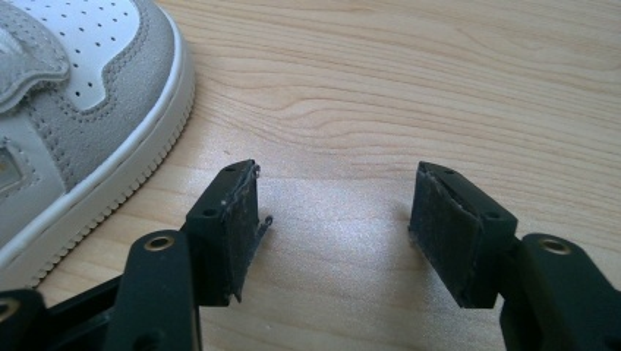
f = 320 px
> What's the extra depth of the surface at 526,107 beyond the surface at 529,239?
approx. 7.1 cm
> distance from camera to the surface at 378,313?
approx. 9.5 cm
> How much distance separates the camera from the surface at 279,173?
approx. 11.7 cm
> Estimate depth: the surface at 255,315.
approx. 9.4 cm
